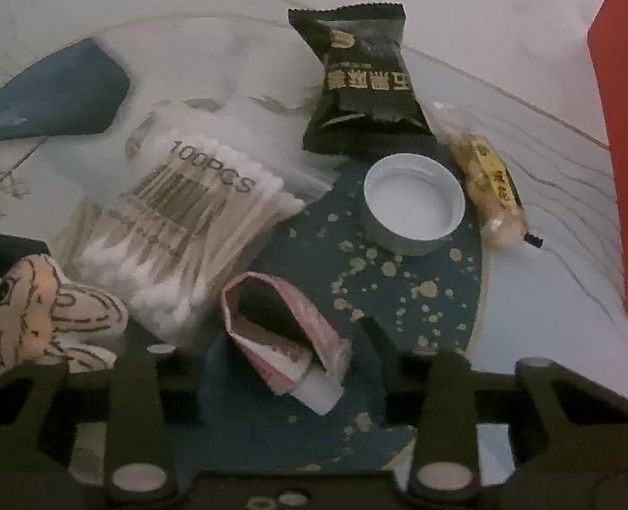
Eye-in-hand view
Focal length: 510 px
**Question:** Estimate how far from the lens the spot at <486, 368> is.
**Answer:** Approximately 17.7 cm.

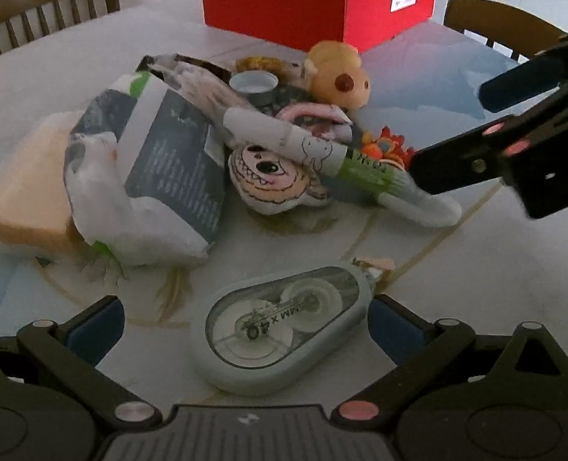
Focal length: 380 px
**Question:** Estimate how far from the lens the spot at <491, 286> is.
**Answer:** Approximately 18.4 cm.

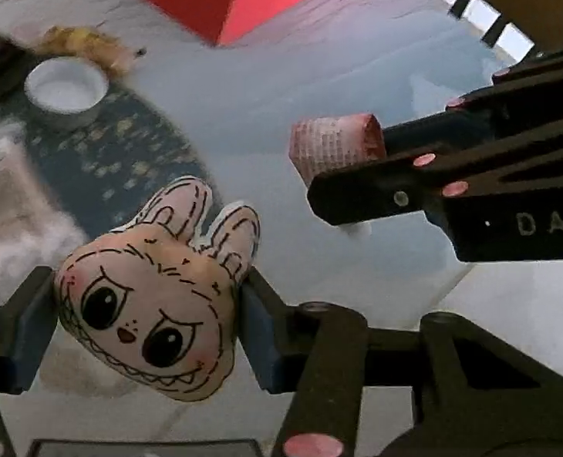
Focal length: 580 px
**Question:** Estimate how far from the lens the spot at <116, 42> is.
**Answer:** Approximately 29.1 cm.

